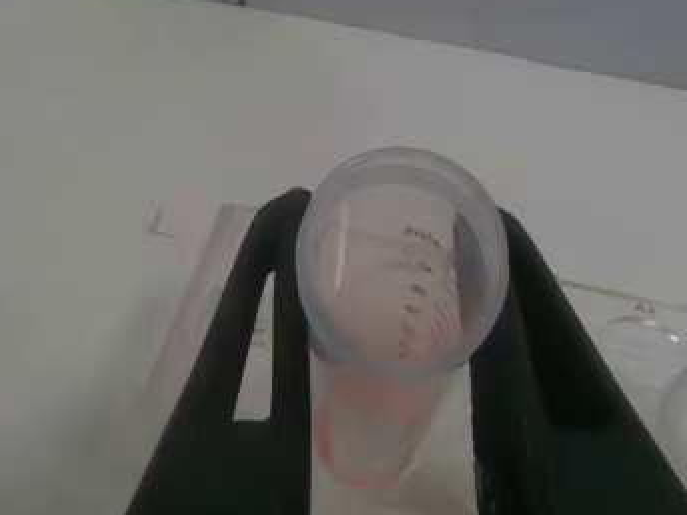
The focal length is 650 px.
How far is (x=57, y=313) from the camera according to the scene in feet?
0.89

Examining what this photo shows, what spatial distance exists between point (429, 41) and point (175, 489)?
1.087ft

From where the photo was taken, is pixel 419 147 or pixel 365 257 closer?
pixel 365 257

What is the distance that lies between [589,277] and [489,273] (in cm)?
21.2

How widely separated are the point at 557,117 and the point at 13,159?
274 millimetres

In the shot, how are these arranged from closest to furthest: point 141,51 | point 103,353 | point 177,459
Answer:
1. point 177,459
2. point 103,353
3. point 141,51

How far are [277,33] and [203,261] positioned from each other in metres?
0.15

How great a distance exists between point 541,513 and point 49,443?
8.75 inches

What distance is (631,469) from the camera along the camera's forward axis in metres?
0.07

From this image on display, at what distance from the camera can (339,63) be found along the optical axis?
0.35 metres

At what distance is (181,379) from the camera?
257mm

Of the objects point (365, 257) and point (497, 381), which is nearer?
point (497, 381)

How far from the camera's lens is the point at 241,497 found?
6.9cm

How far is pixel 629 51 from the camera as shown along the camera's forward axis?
1.103ft

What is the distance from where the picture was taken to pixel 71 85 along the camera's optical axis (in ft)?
1.11

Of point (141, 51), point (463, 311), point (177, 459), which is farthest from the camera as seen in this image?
point (141, 51)

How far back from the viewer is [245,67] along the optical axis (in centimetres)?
34.7

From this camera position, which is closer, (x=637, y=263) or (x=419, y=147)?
(x=637, y=263)

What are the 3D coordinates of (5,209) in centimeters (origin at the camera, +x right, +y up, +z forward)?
(-15.7, 2.2, 29.7)

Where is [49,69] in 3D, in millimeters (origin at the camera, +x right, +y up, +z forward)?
(-159, 101, 344)

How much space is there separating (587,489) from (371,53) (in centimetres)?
31.5

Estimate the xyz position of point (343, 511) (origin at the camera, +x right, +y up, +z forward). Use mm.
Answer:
(0, -89, 228)

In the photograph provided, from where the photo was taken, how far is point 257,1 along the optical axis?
0.36 metres
